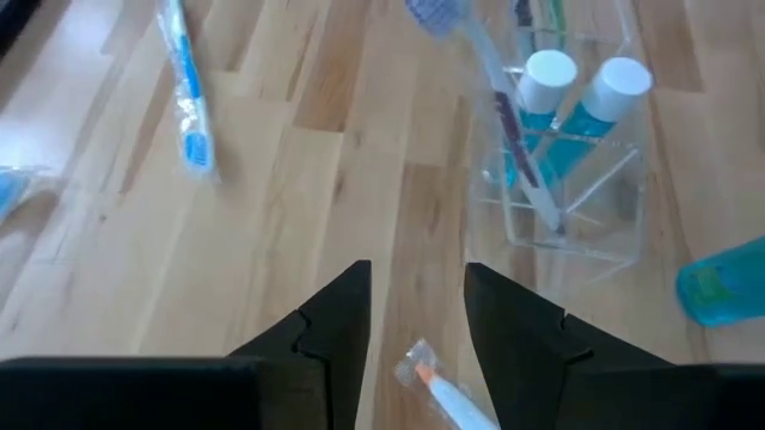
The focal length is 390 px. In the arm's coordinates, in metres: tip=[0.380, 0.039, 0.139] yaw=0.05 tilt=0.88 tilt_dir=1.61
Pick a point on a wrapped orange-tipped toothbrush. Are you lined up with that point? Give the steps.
Wrapped orange-tipped toothbrush: at (445, 392)
Spot straight below the gripper: (402, 365)
Error right in the image ≈ 0.022 m
Error up in the image ≈ -0.015 m
Image right, in the arm's axes = (cos(yaw), sin(yaw)) = (cos(0.05), sin(0.05)) = (0.999, 0.050)
Image up, in the arm's axes = (-sin(yaw), cos(yaw)) = (-0.050, 0.999)
Move = error right × image right + error up × image up = 0.022 × (0.999, 0.050) + (-0.015) × (-0.050, 0.999) = (0.023, -0.014) m
Goal = tip + move = (0.380, 0.039) + (0.023, -0.014) = (0.403, 0.025) m
Length of the move = √(0.023² + (-0.014)²) = 0.027 m
Lined up (within 0.02 m)? 0.027 ≥ 0.02, so no
